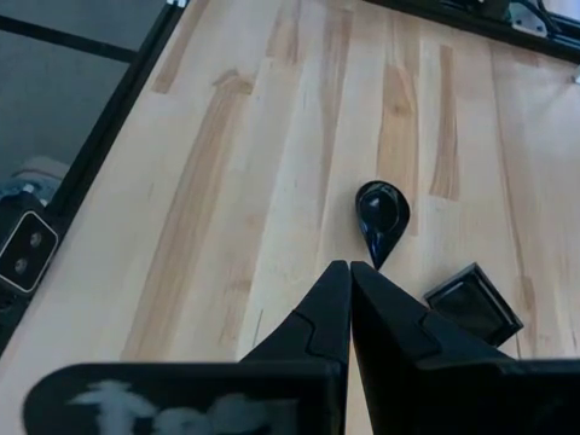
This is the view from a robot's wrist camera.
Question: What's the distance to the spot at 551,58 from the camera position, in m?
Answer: 0.506 m

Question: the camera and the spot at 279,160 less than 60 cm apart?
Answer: Yep

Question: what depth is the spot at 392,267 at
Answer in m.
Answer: 0.324 m

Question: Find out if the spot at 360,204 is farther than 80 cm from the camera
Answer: Nope

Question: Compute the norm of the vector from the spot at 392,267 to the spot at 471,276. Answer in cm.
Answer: 6.6 cm

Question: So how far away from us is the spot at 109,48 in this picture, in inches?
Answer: 58.7 in

